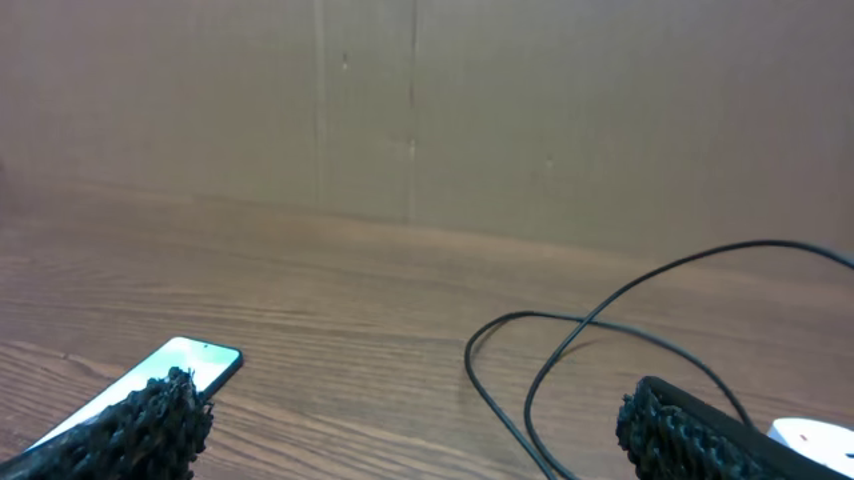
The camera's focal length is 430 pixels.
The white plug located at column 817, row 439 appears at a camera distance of 28.9 cm.
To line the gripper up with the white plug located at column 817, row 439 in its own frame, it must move 17.2 cm down.
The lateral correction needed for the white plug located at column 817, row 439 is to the right.
